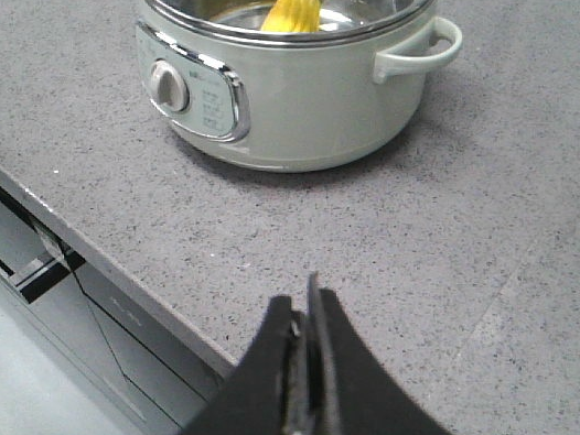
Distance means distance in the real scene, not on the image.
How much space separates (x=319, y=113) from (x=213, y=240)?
0.124 meters

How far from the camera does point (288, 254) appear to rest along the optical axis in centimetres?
40.5

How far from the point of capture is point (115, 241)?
0.411m

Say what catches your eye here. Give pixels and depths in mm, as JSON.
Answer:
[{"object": "bright yellow corn", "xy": [292, 9], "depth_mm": 470}]

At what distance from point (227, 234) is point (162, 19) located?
6.40 inches

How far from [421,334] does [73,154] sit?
323mm

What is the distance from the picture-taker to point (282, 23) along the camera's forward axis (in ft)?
1.501

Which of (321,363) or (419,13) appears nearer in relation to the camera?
(321,363)

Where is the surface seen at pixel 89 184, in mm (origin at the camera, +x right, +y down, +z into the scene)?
(-164, -27, 448)

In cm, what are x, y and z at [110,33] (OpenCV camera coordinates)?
(-19.9, -20.5, 59.8)

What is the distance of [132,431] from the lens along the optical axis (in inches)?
46.16

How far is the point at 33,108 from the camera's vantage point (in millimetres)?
511

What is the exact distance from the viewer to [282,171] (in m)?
0.432

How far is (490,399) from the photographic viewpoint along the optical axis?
337 millimetres

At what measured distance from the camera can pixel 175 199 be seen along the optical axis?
0.439 meters

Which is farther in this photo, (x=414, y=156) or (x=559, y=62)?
(x=559, y=62)

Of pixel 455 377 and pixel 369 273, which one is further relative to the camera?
pixel 369 273

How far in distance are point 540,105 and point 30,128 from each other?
48.1cm
